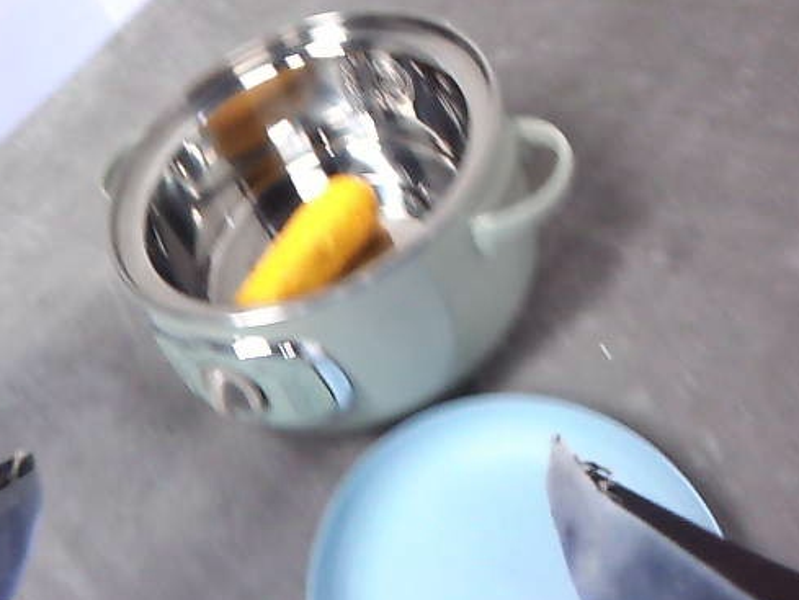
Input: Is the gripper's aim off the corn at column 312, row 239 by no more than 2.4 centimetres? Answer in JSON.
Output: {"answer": false}
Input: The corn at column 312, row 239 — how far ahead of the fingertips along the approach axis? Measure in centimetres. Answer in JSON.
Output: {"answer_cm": 32.2}
